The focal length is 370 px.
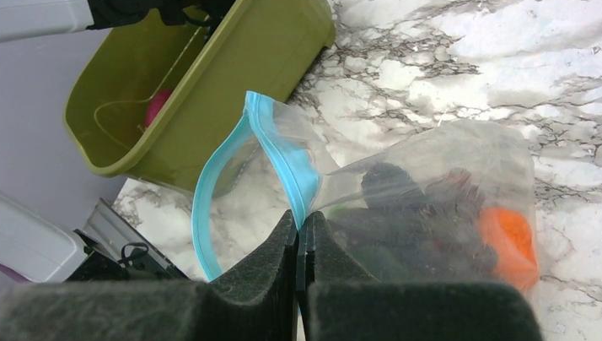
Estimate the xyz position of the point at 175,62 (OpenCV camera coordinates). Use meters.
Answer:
(-0.216, -0.186, 0.644)

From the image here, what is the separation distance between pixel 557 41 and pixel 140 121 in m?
0.602

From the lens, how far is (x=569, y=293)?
0.906 ft

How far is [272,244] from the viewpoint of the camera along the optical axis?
0.104 metres

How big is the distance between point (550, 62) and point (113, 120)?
60.1 cm

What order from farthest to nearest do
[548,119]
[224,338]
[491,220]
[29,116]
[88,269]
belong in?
[29,116]
[88,269]
[548,119]
[491,220]
[224,338]

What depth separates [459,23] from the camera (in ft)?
1.396

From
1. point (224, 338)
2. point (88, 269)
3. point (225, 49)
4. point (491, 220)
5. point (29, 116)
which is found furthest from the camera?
point (29, 116)

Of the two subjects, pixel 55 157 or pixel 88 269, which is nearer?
pixel 88 269

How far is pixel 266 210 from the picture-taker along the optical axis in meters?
0.487

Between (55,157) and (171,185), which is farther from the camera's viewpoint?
(55,157)

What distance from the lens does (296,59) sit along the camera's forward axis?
0.495 metres

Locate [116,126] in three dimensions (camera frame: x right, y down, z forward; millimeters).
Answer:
(-291, -70, 592)

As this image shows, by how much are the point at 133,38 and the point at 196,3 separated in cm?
20.2

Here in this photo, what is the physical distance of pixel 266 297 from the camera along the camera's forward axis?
63mm

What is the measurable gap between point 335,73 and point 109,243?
1.628 ft

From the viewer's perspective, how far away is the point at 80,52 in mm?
647

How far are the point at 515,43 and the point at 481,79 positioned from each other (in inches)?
2.02

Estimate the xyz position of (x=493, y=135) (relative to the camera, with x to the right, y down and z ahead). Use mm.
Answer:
(186, -34, 342)

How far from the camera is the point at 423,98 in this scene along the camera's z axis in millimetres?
415

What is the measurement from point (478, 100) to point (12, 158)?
2.336 feet

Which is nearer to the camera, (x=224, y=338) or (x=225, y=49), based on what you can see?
(x=224, y=338)

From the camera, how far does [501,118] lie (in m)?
0.357
